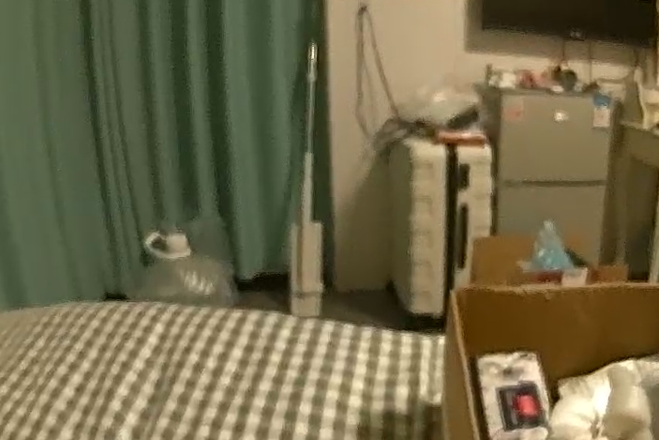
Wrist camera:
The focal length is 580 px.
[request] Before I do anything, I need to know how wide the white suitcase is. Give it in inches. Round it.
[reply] 13 inches
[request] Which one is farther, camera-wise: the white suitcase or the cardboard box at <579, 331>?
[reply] the white suitcase
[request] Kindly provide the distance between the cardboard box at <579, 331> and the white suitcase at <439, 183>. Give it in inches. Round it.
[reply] 54 inches
